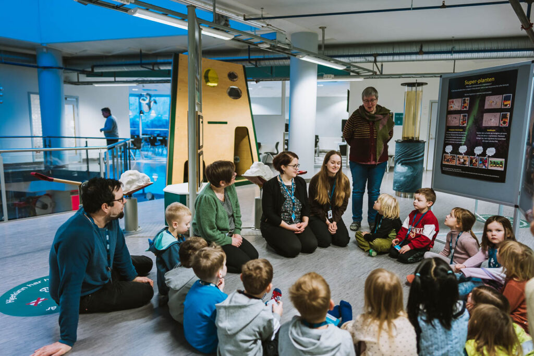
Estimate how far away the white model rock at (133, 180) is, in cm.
424.6
